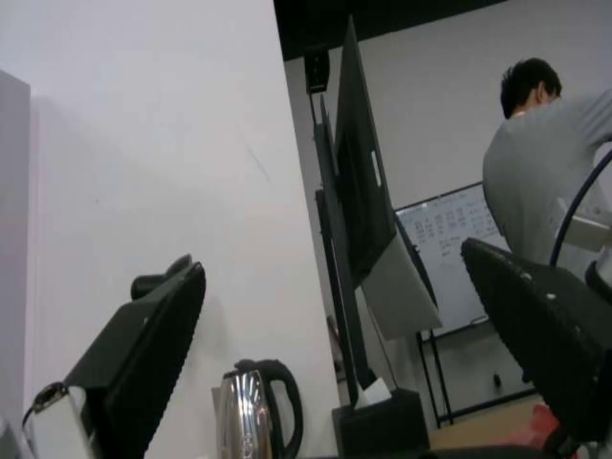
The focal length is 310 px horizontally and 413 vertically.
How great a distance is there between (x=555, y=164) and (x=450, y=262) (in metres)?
1.784

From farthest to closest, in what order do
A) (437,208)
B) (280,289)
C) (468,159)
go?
(468,159) → (437,208) → (280,289)

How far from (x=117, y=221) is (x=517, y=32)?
4413 mm

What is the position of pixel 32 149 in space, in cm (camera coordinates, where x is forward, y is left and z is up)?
(102.3, 91.1, 20.6)

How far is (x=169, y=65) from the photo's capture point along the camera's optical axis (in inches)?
41.33

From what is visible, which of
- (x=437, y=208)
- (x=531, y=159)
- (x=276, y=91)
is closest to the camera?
(x=276, y=91)

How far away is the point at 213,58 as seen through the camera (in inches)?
41.14

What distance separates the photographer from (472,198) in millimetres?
2891

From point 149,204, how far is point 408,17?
12.394 ft

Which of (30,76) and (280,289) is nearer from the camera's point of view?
(280,289)

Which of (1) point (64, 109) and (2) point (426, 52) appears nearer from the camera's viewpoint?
(1) point (64, 109)

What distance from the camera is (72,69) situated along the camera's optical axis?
1070mm

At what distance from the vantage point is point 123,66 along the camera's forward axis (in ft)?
3.479

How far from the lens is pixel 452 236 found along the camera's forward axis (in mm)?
2821

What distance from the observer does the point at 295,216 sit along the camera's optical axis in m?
0.926

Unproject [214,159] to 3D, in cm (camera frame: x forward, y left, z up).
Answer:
(97.9, 28.6, 17.3)

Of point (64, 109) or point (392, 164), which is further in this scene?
point (392, 164)

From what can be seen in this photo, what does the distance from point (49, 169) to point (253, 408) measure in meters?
0.909

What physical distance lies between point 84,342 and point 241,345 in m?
0.461

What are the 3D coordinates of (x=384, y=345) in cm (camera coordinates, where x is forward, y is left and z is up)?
(305.0, -78.6, -84.0)

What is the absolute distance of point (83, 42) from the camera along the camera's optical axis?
3.569ft

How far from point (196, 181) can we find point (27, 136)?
59.0cm

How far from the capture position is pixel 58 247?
95.7cm
